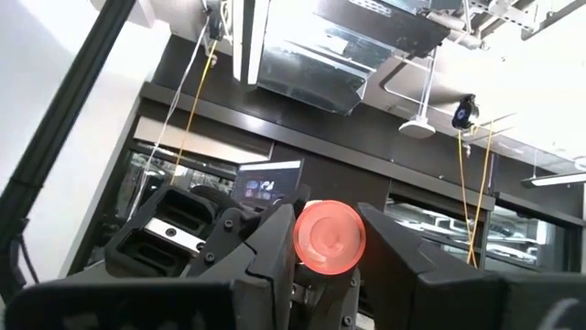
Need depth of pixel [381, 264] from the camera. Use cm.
7.6 centimetres.
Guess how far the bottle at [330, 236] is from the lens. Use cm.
9.1 centimetres.
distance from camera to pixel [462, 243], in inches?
144.3 inches.
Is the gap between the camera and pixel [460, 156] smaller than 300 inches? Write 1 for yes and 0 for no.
1
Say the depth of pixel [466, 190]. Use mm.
3704 millimetres.
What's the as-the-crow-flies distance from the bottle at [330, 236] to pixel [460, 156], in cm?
418.7 centimetres.
